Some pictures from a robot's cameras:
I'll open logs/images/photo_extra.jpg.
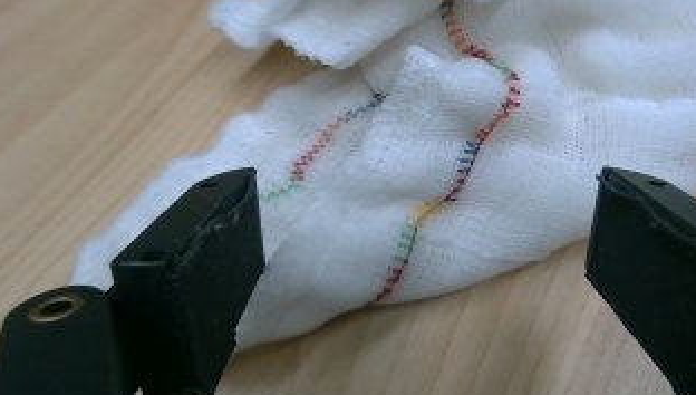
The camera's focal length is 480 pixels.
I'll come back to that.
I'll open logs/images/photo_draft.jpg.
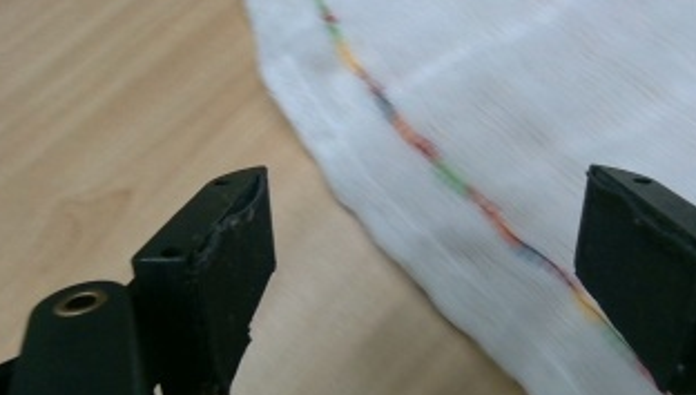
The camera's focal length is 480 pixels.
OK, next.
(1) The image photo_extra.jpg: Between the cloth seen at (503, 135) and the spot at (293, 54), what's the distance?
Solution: 90 mm
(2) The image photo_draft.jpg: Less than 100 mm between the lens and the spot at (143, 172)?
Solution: no
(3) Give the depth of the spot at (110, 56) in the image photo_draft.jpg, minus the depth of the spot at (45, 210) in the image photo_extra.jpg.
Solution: 56 mm
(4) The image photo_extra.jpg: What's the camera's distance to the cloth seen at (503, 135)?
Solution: 103 mm
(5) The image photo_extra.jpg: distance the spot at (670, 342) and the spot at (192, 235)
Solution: 76 mm
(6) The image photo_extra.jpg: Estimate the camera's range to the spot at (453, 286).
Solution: 118 mm
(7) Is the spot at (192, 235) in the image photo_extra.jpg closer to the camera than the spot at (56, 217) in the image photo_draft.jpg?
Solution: yes
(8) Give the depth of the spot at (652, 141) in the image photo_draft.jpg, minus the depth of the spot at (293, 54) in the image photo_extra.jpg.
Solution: -34 mm
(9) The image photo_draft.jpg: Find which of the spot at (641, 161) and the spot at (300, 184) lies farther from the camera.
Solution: the spot at (300, 184)
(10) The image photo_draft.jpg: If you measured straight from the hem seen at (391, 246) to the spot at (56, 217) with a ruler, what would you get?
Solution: 117 mm
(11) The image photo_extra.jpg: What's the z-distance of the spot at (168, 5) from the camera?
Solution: 186 mm
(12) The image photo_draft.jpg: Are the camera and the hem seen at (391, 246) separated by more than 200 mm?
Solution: no
